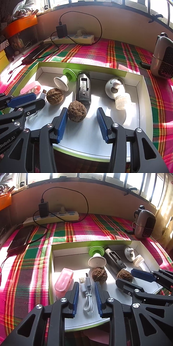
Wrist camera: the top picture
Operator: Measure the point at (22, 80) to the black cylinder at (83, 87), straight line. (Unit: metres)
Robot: Around 0.196 metres, point to point.
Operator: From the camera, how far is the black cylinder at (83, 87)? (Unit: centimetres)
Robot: 13.6 centimetres or so.
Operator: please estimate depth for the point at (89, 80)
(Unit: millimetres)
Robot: Close to 148 millimetres.
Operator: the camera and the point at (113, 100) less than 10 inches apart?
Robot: yep
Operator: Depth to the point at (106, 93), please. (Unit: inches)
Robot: It's about 5.6 inches away.
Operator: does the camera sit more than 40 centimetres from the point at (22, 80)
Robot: nope
